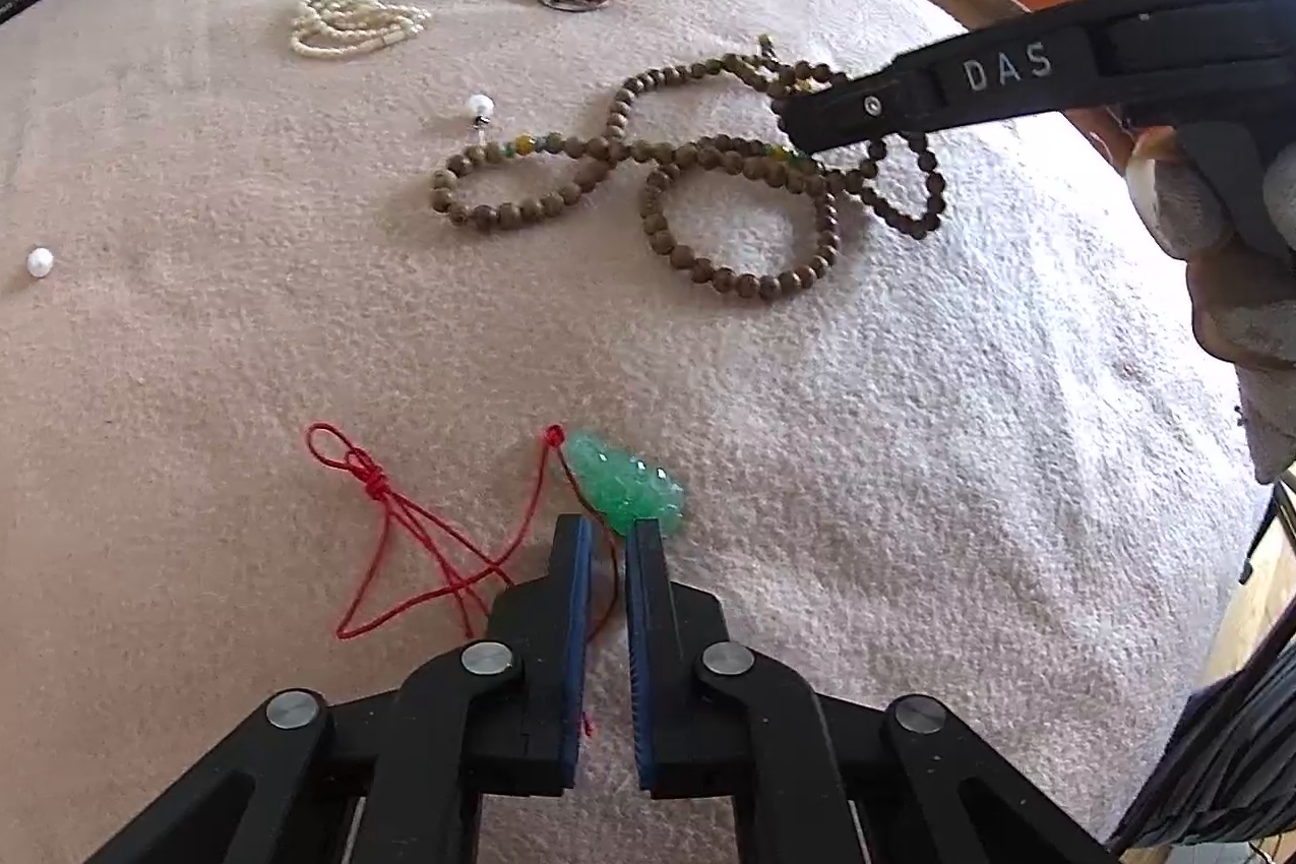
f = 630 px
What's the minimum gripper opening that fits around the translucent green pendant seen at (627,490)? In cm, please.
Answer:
~1.6cm
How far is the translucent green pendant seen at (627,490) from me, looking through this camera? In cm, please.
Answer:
~12.7cm
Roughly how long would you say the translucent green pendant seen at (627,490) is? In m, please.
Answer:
~0.027m
